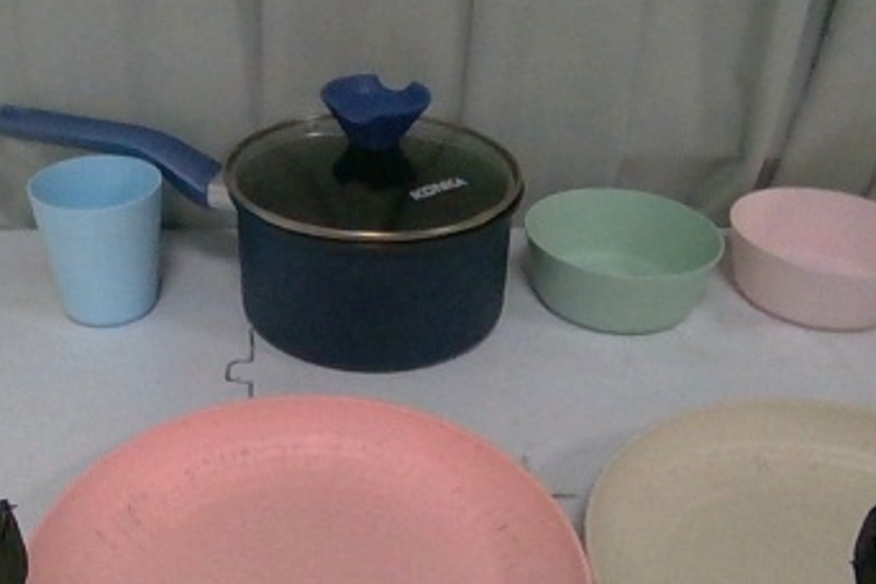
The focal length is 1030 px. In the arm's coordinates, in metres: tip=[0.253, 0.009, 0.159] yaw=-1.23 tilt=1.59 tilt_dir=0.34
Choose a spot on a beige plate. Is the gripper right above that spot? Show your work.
Beige plate: pixel (726, 518)
Spot straight below the gripper: below the image
Offset right in the image ≈ 0.178 m
Offset up in the image ≈ 0.277 m
Image right, in the arm's axes = (cos(yaw), sin(yaw)) = (cos(-1.23), sin(-1.23)) = (0.334, -0.942)
Image up, in the arm's axes = (-sin(yaw), cos(yaw)) = (0.942, 0.334)
Move = offset right * image right + offset up * image up = 0.178 * (0.334, -0.942) + 0.277 * (0.942, 0.334) = (0.320, -0.075) m
New position = tip + move = (0.253, 0.009) + (0.320, -0.075) = (0.573, -0.066) m
Length of the move = sqrt(0.320^2 + (-0.075)^2) = 0.329 m
Lined up (within 0.02 m)? 0.329 >= 0.02, so no
